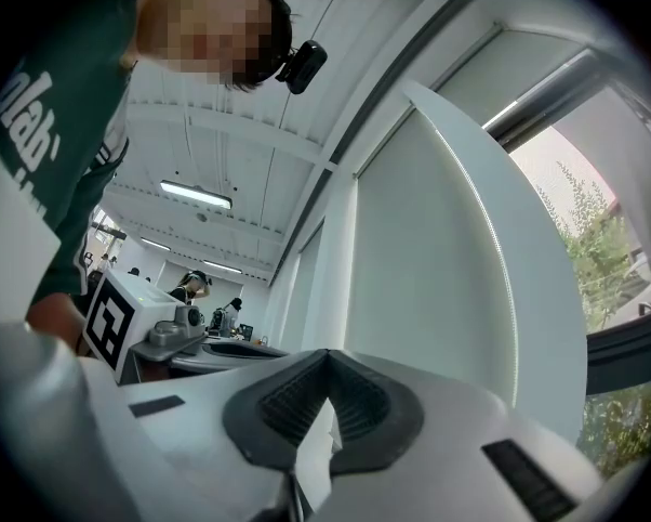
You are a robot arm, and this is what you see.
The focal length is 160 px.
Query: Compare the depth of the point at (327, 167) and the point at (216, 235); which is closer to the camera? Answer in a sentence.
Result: In the depth comparison of the point at (327, 167) and the point at (216, 235), the closer one is the point at (327, 167).
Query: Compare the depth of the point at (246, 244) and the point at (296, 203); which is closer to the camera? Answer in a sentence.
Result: In the depth comparison of the point at (246, 244) and the point at (296, 203), the closer one is the point at (296, 203).
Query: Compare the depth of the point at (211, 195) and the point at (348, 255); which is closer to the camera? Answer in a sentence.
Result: In the depth comparison of the point at (211, 195) and the point at (348, 255), the closer one is the point at (348, 255).
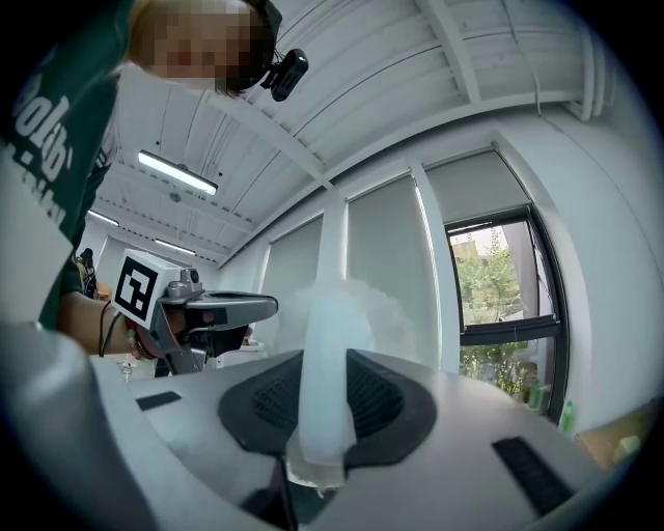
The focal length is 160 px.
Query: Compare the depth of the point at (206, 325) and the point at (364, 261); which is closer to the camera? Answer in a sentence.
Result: In the depth comparison of the point at (206, 325) and the point at (364, 261), the closer one is the point at (206, 325).
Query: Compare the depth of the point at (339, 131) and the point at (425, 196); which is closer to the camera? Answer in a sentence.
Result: In the depth comparison of the point at (339, 131) and the point at (425, 196), the closer one is the point at (425, 196).
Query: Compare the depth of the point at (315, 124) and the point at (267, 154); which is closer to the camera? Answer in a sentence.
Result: In the depth comparison of the point at (315, 124) and the point at (267, 154), the closer one is the point at (315, 124).
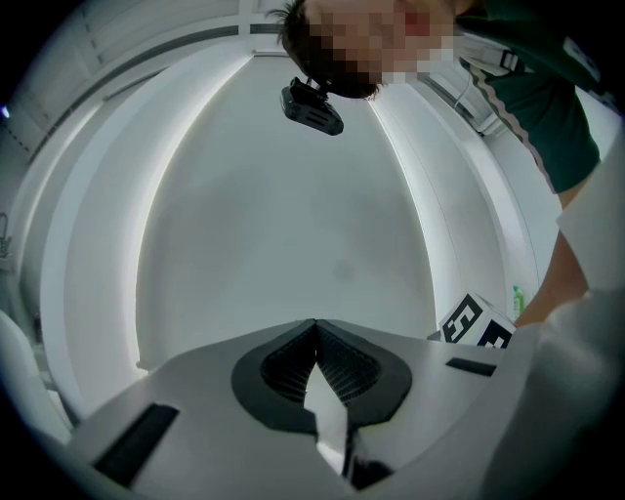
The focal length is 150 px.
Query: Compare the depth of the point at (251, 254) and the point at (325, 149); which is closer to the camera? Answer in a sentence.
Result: In the depth comparison of the point at (251, 254) and the point at (325, 149), the closer one is the point at (251, 254).
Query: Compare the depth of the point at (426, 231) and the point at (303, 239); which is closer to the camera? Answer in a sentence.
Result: In the depth comparison of the point at (426, 231) and the point at (303, 239), the closer one is the point at (303, 239).
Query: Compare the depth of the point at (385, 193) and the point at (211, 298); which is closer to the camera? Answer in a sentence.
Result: In the depth comparison of the point at (385, 193) and the point at (211, 298), the closer one is the point at (211, 298).
